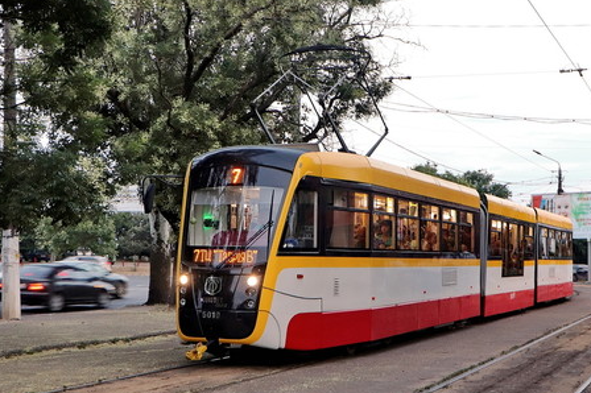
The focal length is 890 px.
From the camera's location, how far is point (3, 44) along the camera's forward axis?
19.7m

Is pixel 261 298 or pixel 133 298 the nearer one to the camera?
pixel 261 298

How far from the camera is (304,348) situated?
1237 centimetres

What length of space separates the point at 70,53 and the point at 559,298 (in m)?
22.4

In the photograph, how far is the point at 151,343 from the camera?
53.7 feet

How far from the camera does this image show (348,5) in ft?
87.4

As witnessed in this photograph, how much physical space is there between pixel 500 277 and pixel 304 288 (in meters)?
11.3

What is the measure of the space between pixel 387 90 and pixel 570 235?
372 inches

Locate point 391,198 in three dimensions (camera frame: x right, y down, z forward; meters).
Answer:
(1.57, 0.03, 14.71)

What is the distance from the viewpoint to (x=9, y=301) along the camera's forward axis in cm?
2195

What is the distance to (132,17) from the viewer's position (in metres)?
27.0

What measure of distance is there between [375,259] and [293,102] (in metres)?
13.6

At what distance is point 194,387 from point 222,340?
1.59 metres

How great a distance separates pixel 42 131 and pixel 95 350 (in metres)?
4.10

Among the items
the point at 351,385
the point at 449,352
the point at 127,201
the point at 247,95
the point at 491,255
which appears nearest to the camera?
the point at 351,385

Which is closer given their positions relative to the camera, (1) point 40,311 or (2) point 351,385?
(2) point 351,385

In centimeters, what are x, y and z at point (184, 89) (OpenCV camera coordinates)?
(-306, -296, 2450)

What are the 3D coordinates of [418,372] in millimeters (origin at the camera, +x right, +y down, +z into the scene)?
(1669, 2383, 12098)

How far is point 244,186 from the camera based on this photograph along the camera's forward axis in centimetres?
1230

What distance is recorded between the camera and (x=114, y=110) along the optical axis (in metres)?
25.5

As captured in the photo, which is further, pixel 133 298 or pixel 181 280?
pixel 133 298

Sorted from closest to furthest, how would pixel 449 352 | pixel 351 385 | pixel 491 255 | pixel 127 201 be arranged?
pixel 351 385 < pixel 449 352 < pixel 491 255 < pixel 127 201

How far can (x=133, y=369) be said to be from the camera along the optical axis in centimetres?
1200
